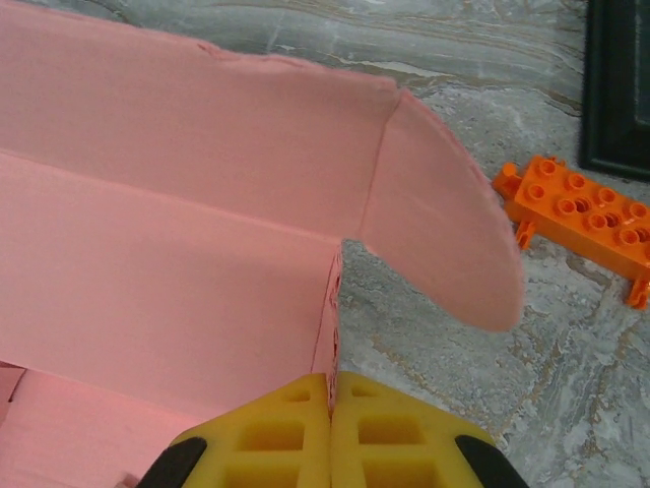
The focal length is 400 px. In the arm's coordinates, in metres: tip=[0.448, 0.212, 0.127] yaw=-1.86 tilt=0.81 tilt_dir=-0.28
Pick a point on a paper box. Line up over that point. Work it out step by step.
Paper box: pixel (152, 350)
Where the gripper would land: (332, 396)
Gap right in the image: about -0.063 m
Gap up in the image: about 0.016 m
Image right, in the arm's axes = (cos(yaw), sin(yaw)) = (cos(-1.86), sin(-1.86)) = (-0.285, -0.958)
Image up, in the arm's axes = (-sin(yaw), cos(yaw)) = (0.958, -0.285)
Move = gap right * image right + gap up * image up = -0.063 * (-0.285, -0.958) + 0.016 * (0.958, -0.285) = (0.033, 0.056) m
New position = tip + move = (0.448, 0.212) + (0.033, 0.056) = (0.481, 0.268) m
Distance to move = sqrt(0.033^2 + 0.056^2) = 0.065 m
Lined up before the move (within 0.02 m)? 0.065 >= 0.02, so no
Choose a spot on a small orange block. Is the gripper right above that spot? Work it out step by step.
Small orange block: pixel (554, 202)
Where the gripper would land: (332, 396)
Gap right in the image: about 0.116 m
Gap up in the image: about 0.090 m
Image right, in the arm's axes = (cos(yaw), sin(yaw)) = (cos(-1.86), sin(-1.86)) = (-0.285, -0.958)
Image up, in the arm's axes = (-sin(yaw), cos(yaw)) = (0.958, -0.285)
Move = gap right * image right + gap up * image up = 0.116 * (-0.285, -0.958) + 0.090 * (0.958, -0.285) = (0.053, -0.137) m
New position = tip + move = (0.448, 0.212) + (0.053, -0.137) = (0.501, 0.075) m
Distance to move = sqrt(0.053^2 + (-0.137)^2) = 0.147 m
Lined up (within 0.02 m)? 0.147 >= 0.02, so no
